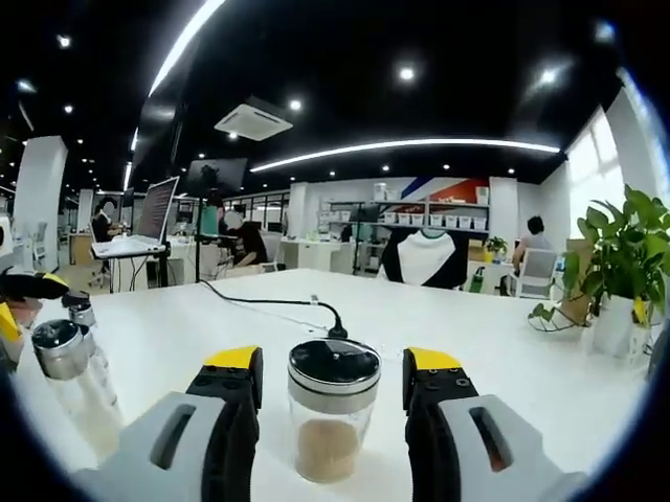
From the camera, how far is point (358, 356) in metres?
0.12

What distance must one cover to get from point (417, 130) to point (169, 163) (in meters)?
3.87

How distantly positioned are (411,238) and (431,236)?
0.362 ft

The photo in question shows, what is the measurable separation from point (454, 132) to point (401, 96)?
1.38m

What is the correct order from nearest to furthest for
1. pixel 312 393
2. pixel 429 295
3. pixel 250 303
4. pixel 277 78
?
1. pixel 312 393
2. pixel 250 303
3. pixel 429 295
4. pixel 277 78

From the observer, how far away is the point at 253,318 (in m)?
0.44

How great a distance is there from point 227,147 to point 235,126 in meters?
1.63

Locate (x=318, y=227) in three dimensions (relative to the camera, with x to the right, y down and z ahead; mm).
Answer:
(-384, -613, 5834)

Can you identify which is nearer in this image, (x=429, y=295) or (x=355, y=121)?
(x=429, y=295)

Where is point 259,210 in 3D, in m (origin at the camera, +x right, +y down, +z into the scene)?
(-1.991, -1.072, 5.643)

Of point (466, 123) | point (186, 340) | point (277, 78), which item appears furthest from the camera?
point (466, 123)

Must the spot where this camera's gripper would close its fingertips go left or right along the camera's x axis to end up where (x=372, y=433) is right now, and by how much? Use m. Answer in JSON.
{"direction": "right", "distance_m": 0.028}

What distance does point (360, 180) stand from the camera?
18.476ft

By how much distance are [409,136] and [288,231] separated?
145.48 inches

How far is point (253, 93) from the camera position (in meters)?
2.38

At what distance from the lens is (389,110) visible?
9.341 ft

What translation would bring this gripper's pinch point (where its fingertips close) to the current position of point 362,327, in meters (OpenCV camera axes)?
(0.051, 0.107, 0.315)

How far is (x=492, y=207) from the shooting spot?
12.230 ft

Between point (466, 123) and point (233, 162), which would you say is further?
point (466, 123)

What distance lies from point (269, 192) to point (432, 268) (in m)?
5.40

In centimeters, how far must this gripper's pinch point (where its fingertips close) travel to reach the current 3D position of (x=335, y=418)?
5.0

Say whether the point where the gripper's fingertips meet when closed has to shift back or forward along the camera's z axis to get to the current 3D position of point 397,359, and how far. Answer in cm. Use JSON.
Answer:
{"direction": "forward", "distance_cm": 18.9}

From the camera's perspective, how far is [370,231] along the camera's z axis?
3979mm

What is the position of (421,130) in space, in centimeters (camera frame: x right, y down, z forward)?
(157.1, -215.0, 329.5)

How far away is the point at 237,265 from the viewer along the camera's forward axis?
2.06 meters

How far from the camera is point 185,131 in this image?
118.63 inches

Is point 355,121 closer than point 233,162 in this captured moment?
No
